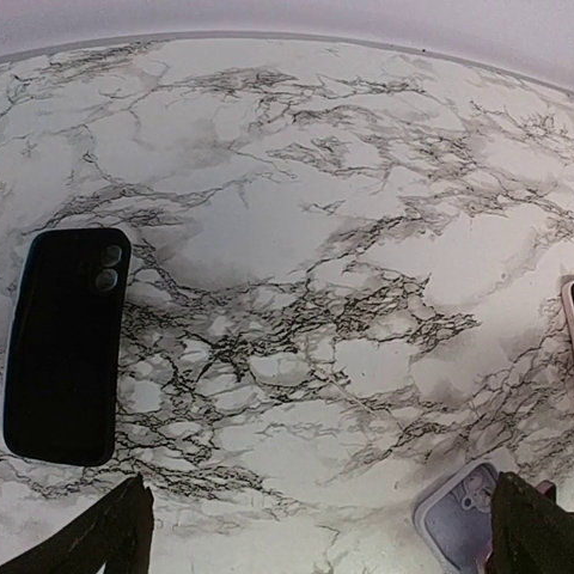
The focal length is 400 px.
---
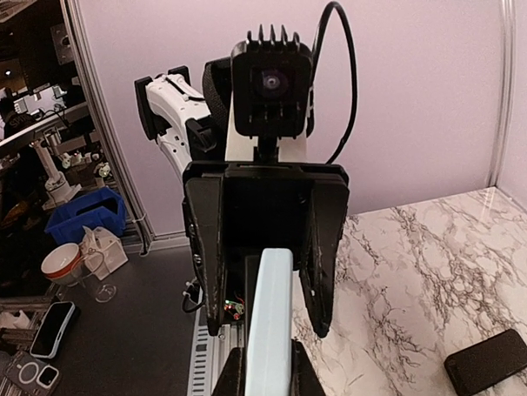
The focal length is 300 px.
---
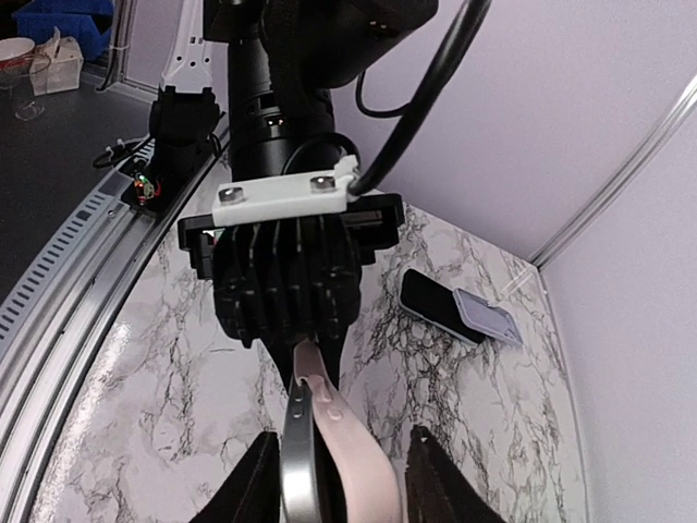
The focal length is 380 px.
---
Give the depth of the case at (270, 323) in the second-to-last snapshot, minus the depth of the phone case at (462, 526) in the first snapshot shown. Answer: -171mm
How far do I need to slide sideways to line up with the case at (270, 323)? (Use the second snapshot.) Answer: right by 1mm
